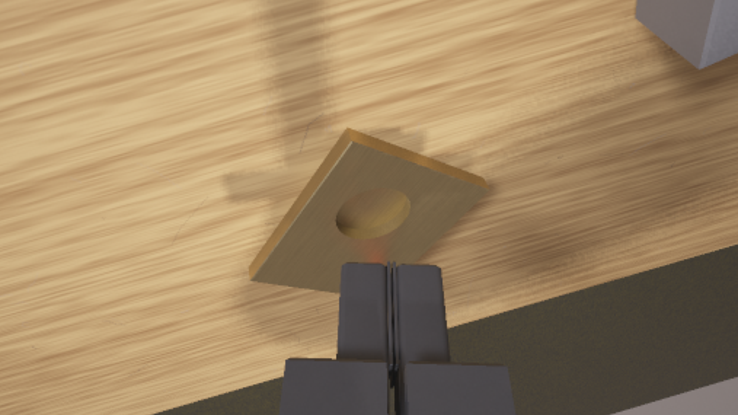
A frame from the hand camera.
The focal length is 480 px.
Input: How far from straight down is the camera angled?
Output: 51 deg
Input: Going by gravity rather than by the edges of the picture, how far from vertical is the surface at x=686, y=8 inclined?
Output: 0 deg
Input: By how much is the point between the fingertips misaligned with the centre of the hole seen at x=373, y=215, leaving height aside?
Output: 5.7 centimeters
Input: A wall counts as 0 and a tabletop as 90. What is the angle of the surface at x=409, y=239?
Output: 90 deg
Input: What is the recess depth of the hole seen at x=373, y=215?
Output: 0.6 centimeters
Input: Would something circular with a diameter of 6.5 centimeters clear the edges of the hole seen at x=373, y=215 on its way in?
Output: Nope
